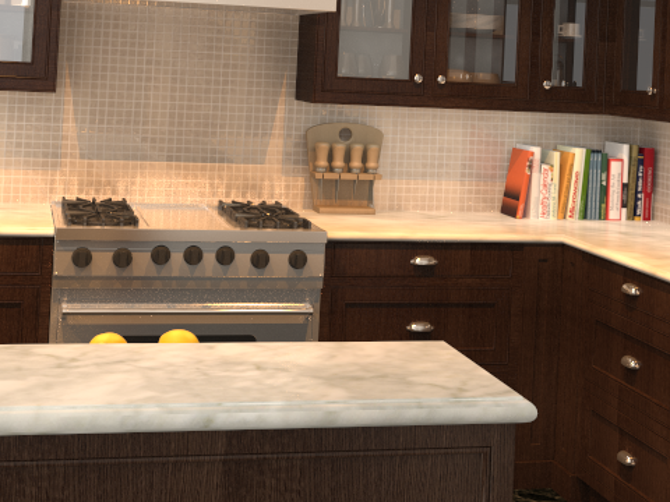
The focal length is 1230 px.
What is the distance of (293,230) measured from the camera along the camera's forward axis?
13.9ft

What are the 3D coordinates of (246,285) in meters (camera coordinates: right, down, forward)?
(-0.30, 0.11, 4.25)

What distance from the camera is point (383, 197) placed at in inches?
197

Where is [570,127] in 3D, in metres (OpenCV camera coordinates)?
(0.98, -0.51, 5.15)

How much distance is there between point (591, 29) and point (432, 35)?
26.0 inches

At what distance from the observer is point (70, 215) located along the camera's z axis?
418 cm

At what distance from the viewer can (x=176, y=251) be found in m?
4.16

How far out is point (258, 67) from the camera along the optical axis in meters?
4.79

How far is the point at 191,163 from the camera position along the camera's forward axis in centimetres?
478

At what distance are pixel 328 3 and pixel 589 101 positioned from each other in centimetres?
123

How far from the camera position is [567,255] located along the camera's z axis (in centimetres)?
453

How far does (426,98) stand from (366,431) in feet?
10.5

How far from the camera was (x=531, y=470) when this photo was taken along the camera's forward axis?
4642mm

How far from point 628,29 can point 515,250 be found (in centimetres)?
98

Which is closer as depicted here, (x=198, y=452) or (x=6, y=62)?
(x=198, y=452)

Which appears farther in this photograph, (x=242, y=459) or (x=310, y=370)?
(x=310, y=370)

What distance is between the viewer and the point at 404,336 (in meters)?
4.48

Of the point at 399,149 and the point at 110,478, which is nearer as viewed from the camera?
the point at 110,478

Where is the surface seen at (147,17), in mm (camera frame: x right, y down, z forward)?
(-721, -886, 4647)

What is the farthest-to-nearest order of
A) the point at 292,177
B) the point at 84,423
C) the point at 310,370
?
the point at 292,177
the point at 310,370
the point at 84,423

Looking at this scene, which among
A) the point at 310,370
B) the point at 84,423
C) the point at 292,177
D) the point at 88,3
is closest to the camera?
the point at 84,423

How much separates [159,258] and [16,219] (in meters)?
0.54

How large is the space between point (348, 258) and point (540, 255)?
72cm
